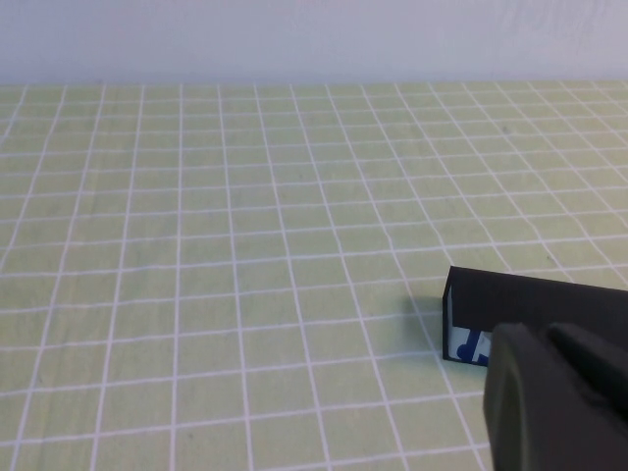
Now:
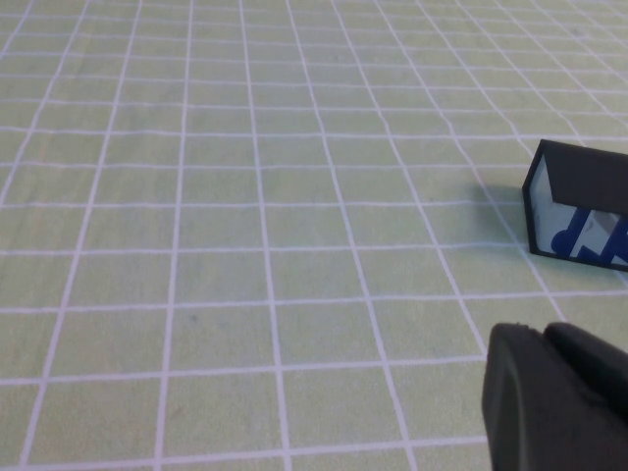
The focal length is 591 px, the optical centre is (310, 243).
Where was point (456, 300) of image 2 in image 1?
[384, 406]
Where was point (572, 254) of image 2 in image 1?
[473, 359]
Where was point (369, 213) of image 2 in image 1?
[322, 331]
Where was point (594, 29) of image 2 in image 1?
[522, 124]
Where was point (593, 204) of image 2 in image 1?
[483, 326]
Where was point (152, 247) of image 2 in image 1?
[158, 376]
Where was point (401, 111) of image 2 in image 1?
[352, 228]
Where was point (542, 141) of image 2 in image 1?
[451, 268]
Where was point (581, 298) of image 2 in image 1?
[477, 397]
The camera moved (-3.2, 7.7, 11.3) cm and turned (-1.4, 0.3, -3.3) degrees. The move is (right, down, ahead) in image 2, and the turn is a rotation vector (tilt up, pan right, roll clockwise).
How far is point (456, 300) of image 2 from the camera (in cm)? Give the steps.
Same point in image 1: (384, 406)
Lens distortion: small
Without the rotation = (384, 406) rotated by (1.4, -0.3, 3.3) degrees = (371, 394)
Disparity in y = 394 - 300 = 94 px
Pixels from centre = 394 - 243 = 151 px
Depth = (focal length * move down - pixels from centre * move ahead) / disparity = (591 * 7.7 - 151 * 11.3) / 94 = (4550.7 - 1706.3) / 94 = 2844.4 / 94 = 30.3 cm
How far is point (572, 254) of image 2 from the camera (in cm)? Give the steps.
Same point in image 1: (473, 359)
Lens distortion: small
Without the rotation = (473, 359) rotated by (1.4, -0.3, 3.3) degrees = (462, 353)
Disparity in x = 462 - 572 = -110 px
Pixels from centre = 462 - 310 = 152 px
Depth = (focal length * move right - pixels from centre * move ahead) / disparity = (591 * (-3.2) - 152 * 11.3) / (-110) = (-1891.2 - 1717.6) / (-110) = -3608.8 / (-110) = 32.8 cm
